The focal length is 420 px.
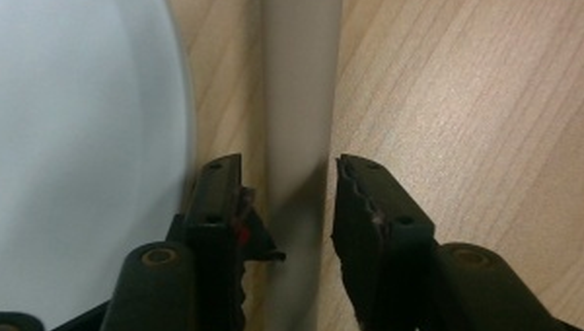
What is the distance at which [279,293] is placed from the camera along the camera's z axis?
0.327ft

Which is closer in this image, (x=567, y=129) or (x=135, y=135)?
(x=135, y=135)

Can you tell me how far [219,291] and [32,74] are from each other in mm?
83

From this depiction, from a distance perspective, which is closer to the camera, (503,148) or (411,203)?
(411,203)

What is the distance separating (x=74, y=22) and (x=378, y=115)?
89 millimetres

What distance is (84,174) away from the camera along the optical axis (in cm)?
11.0

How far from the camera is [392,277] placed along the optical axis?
0.074 metres

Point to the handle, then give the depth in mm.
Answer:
[296, 90], 99 mm

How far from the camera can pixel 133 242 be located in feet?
0.364

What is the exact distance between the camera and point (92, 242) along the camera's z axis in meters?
0.110

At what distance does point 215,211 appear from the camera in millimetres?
75

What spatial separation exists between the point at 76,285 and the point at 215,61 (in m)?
0.074

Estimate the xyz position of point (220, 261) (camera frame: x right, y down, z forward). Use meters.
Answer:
(-0.012, 0.017, 0.072)

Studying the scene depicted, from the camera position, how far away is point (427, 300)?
0.072 m

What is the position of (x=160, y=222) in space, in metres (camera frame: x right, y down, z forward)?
(-0.036, 0.016, 0.111)

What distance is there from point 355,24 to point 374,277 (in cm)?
8.0

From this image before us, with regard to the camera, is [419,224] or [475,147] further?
[475,147]

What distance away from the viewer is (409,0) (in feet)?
0.423
